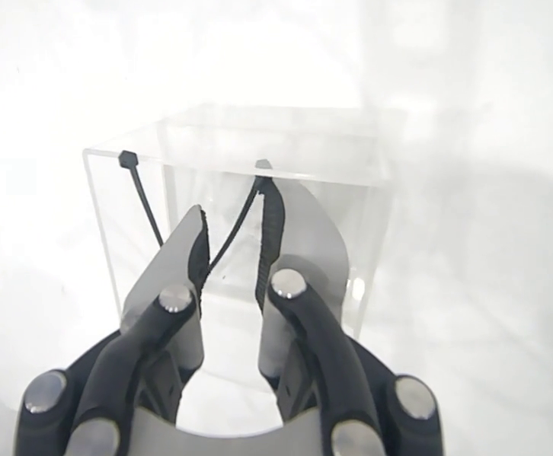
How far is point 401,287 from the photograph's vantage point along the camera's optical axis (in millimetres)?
151

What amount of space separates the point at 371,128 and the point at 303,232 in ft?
0.174

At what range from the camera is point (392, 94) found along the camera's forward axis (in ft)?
0.378

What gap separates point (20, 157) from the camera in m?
0.162

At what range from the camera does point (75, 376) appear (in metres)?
0.065

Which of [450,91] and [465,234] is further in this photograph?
[465,234]

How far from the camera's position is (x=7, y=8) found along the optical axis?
12.4cm

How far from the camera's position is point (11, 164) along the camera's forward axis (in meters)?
0.165

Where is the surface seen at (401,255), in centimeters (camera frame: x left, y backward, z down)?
(-4.9, -14.3, 1.0)

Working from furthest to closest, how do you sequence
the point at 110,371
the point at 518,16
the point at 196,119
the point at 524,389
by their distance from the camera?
the point at 524,389 → the point at 196,119 → the point at 518,16 → the point at 110,371

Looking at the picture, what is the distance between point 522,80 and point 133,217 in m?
0.157

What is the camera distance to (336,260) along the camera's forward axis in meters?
0.090

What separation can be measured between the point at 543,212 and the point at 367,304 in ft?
0.231

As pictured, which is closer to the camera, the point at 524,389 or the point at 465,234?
the point at 465,234

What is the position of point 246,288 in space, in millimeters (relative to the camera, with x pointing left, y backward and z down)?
(14, -168, 29)

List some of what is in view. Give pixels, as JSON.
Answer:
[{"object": "small clear box", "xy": [231, 134]}]

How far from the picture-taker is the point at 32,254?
7.76 inches

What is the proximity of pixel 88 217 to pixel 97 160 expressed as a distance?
0.119 feet
